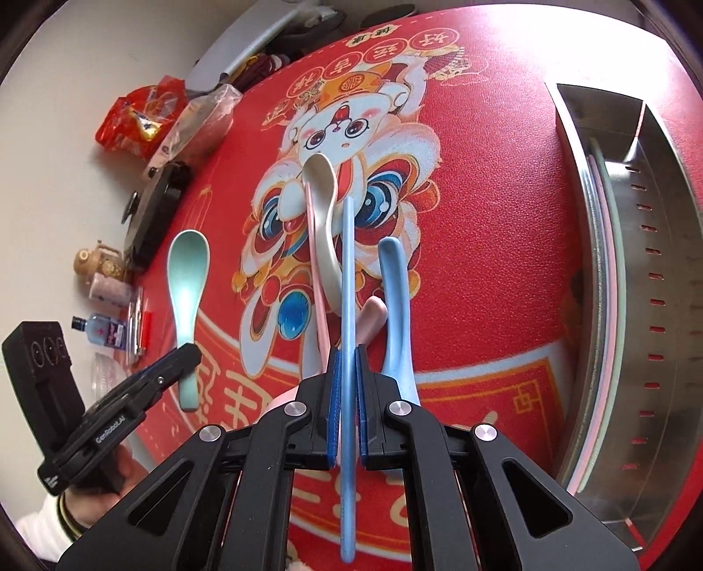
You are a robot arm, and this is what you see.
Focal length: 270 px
Taking depth into account, the spot at column 462, row 130 and the spot at column 529, row 97 are 7.9 centimeters apart.
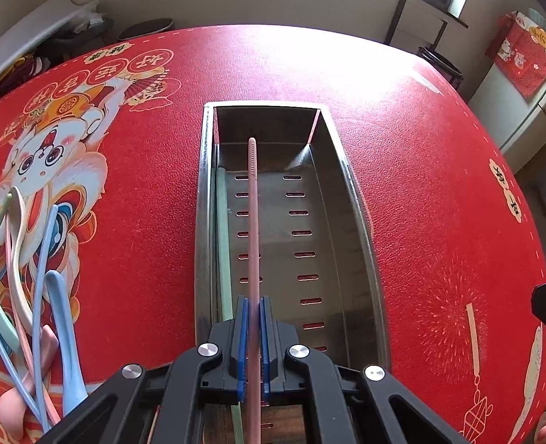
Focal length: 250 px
Taking depth into account, the spot at column 53, row 157 and the spot at column 312, row 321 are 29.5 centimeters apart.
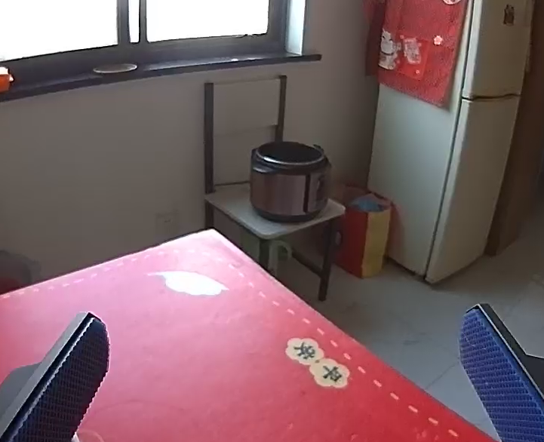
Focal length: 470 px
Taking depth into account, the spot at column 70, row 44 and the spot at column 372, row 206 are 138.0 centimeters apart.
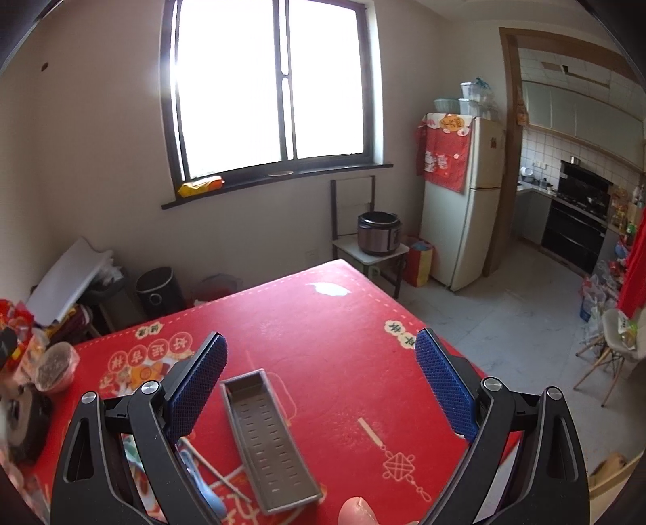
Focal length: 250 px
Taking depth into account, the spot at column 381, row 250 and the spot at column 326, row 146 are 80.9 centimeters apart.
